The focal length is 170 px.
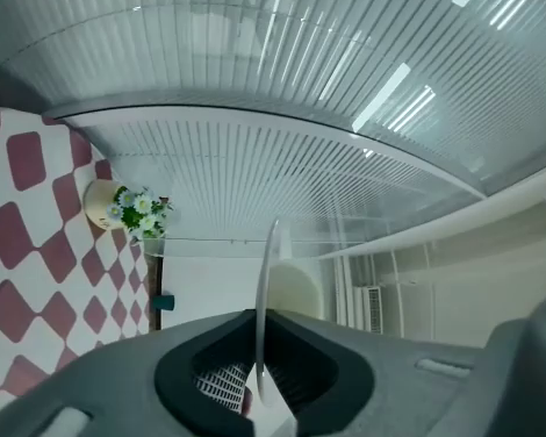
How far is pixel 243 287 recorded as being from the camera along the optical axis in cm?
239.3

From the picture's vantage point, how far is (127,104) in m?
0.237

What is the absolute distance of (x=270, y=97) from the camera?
0.287 m

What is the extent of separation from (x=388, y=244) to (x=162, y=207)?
219.6 cm

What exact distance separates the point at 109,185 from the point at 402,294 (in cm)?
313.0

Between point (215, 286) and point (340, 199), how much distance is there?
7.158 ft

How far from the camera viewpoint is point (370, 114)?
32.2 cm

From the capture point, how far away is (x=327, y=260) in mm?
2939

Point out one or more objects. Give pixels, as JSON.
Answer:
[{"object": "plate", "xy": [266, 269]}]

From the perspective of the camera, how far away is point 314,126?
0.342 metres

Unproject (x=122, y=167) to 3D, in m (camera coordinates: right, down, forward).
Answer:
(-0.448, -0.159, 0.415)

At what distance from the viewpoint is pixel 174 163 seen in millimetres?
438

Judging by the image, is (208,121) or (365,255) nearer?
(208,121)

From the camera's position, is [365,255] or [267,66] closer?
[267,66]

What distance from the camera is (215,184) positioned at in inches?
22.14

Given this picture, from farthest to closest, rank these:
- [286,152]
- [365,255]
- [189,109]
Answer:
[365,255], [286,152], [189,109]

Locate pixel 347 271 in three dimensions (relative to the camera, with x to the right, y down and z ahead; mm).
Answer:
(1135, 787, 2473)

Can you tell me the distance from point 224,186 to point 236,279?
2.098 m
